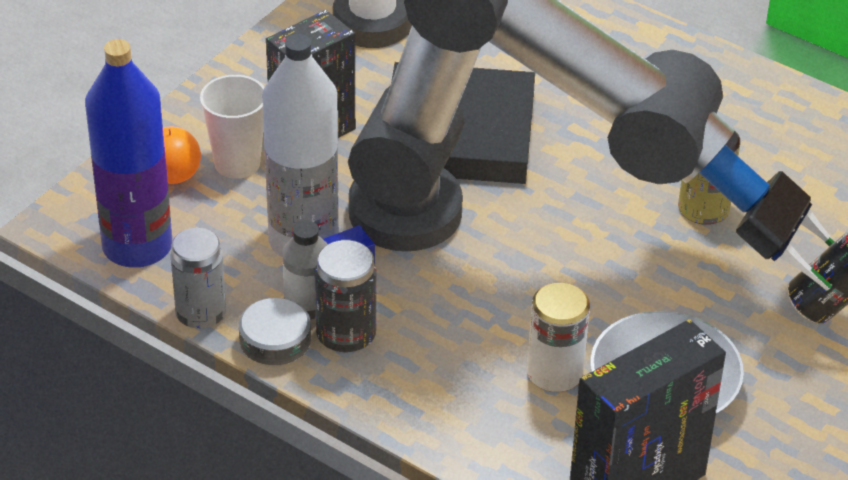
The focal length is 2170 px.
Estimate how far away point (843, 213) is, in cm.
276.5
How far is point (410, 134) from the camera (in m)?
2.597
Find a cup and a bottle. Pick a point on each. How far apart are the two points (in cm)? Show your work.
Cup: pixel (234, 124), depth ≈ 271.4 cm
Bottle: pixel (300, 145), depth ≈ 255.1 cm
Gap in the image plane ≈ 9.8 cm
Depth gap = 271.4 − 255.1 = 16.3 cm
Total distance = √(gap in the image plane² + depth gap²) = √(9.8² + 16.3²) = 19.0 cm
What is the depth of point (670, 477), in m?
2.399
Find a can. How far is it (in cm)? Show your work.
Pixel: (274, 331)
Opposite edges: (239, 332), (310, 332)
Size in the image = 310 − 239 = 71 px
Physical size ≈ 8.3 cm
Distance from the camera = focal length × physical size ÷ size in the image = 2170 × 8.3 ÷ 71 = 253.7 cm
